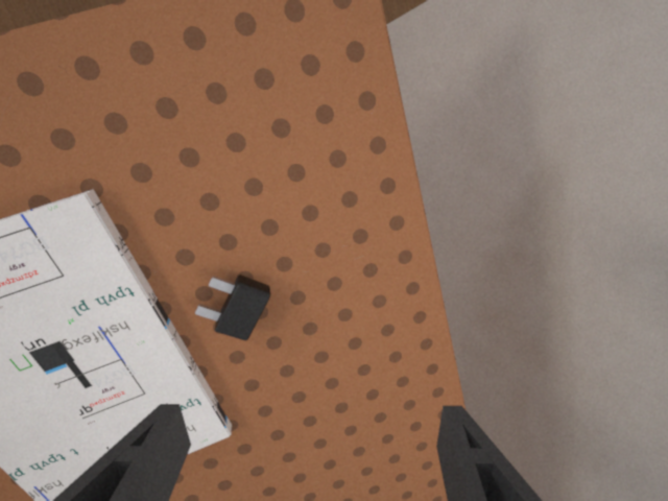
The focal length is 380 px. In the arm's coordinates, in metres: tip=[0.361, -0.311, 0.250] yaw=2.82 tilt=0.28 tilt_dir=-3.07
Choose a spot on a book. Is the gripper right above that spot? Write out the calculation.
Book: at (48, 342)
Spot straight below the gripper: (271, 227)
Gap right in the picture ≈ -0.138 m
Gap up in the picture ≈ -0.061 m
Picture right, in the arm's axes = (cos(yaw), sin(yaw)) = (cos(2.82), sin(2.82)) = (-0.949, 0.316)
Picture up, in the arm's axes = (-sin(yaw), cos(yaw)) = (-0.316, -0.949)
Move = gap right × picture right + gap up × picture up = -0.138 × (-0.949, 0.316) + (-0.061) × (-0.316, -0.949) = (0.150, 0.014) m
New position = tip + move = (0.361, -0.311) + (0.150, 0.014) = (0.511, -0.297) m
Distance to move = √(0.150² + 0.014²) = 0.151 m
Lined up (within 0.02 m)? 0.151 ≥ 0.02, so no
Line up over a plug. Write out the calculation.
Plug: at (237, 306)
Spot straight below the gripper: (271, 227)
Gap right in the picture ≈ -0.027 m
Gap up in the picture ≈ -0.047 m
Picture right, in the arm's axes = (cos(yaw), sin(yaw)) = (cos(2.82), sin(2.82)) = (-0.949, 0.316)
Picture up, in the arm's axes = (-sin(yaw), cos(yaw)) = (-0.316, -0.949)
Move = gap right × picture right + gap up × picture up = -0.027 × (-0.949, 0.316) + (-0.047) × (-0.316, -0.949) = (0.040, 0.036) m
New position = tip + move = (0.361, -0.311) + (0.040, 0.036) = (0.401, -0.275) m
Distance to move = √(0.040² + 0.036²) = 0.054 m
Lined up before moving (within 0.02 m)? 0.054 ≥ 0.02, so no
